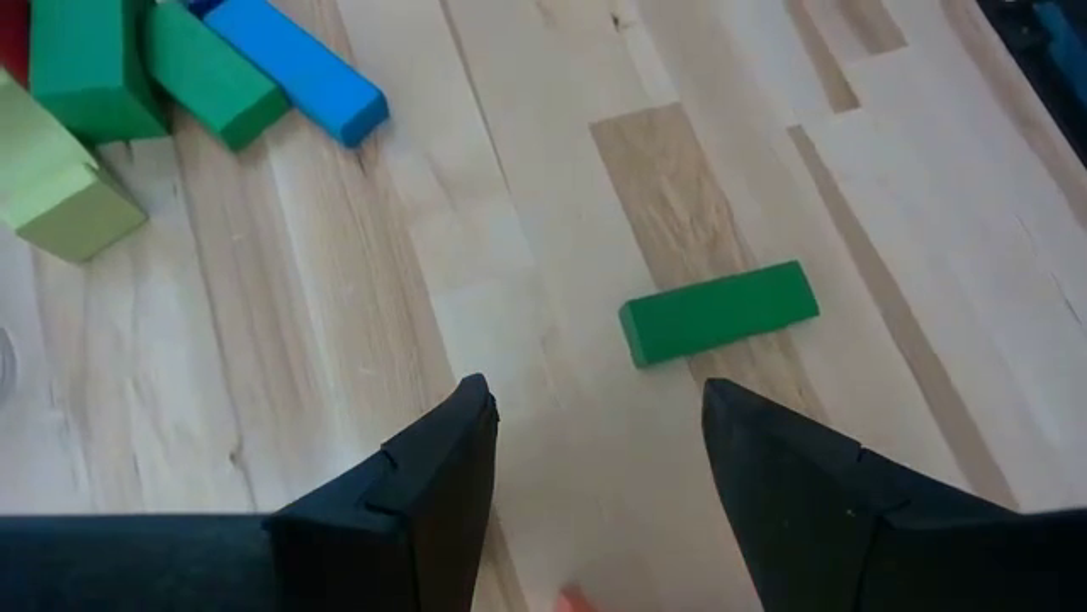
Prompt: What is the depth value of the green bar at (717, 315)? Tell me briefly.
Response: The distance from the camera to the green bar at (717, 315) is 209 mm.

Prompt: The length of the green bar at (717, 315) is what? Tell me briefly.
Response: Physically, the green bar at (717, 315) is about 76 mm in length.

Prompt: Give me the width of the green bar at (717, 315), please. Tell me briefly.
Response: The green bar at (717, 315) has a width of 25 mm.

